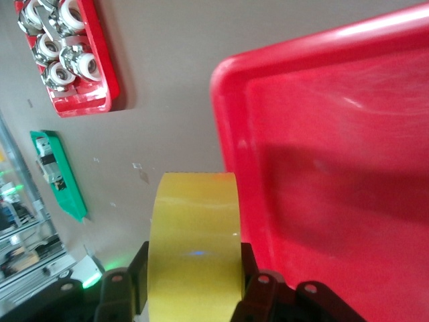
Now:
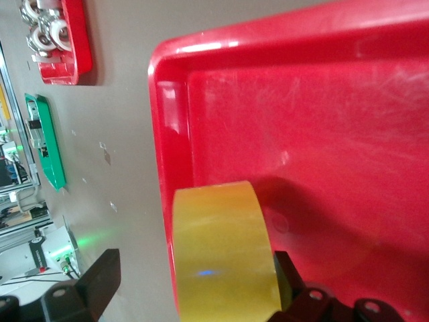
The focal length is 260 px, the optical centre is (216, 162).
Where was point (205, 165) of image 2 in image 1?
[272, 162]
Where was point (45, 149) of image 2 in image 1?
[60, 182]
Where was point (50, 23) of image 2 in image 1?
[78, 58]
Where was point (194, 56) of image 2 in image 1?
[267, 65]
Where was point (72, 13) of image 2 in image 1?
[99, 45]
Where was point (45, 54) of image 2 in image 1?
[63, 89]
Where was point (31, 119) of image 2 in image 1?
[42, 154]
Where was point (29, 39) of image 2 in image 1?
[47, 76]
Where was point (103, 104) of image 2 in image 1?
[136, 126]
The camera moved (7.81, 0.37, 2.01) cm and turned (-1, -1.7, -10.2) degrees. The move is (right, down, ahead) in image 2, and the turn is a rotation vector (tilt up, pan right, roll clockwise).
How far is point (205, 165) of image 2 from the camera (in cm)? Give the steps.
Match in image 1: (272, 162)
Lens distortion: small
Without the rotation = (272, 162) rotated by (1, 1.7, 10.2) degrees = (280, 168)
Shift in x = 280 − 205 = 75 px
Pixels from centre = 280 − 216 = 64 px
Depth = (focal length × move right − pixels from centre × move ahead) / shift = (260 × 7.81 − 64 × 2.01) / 75 = (2030.6 − 128.64) / 75 = 1901.96 / 75 = 25.4 cm
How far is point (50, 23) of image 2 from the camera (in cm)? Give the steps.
Match in image 1: (78, 58)
Lens distortion: small
Without the rotation = (78, 58) rotated by (1, 1.7, 10.2) degrees = (107, 32)
Shift in x = 107 − 50 = 57 px
Pixels from centre = 107 − 216 = -109 px
Depth = (focal length × move right − pixels from centre × move ahead) / shift = (260 × 7.81 − (-109) × 2.01) / 57 = (2030.6 − (-219.09)) / 57 = 2249.69 / 57 = 39.5 cm
